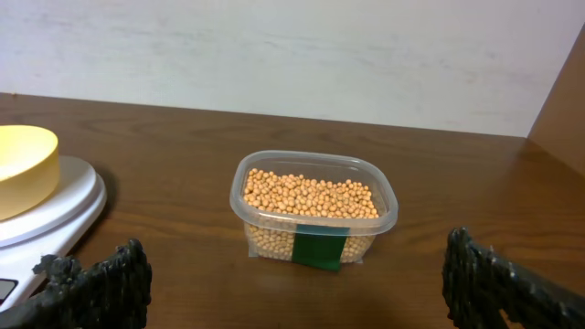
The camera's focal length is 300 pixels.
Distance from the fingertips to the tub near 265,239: 18.6 centimeters.
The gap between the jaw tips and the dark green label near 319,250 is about 19.2 centimeters.
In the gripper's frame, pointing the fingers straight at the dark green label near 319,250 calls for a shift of 2.7 centimeters to the right and 12.0 centimeters down.
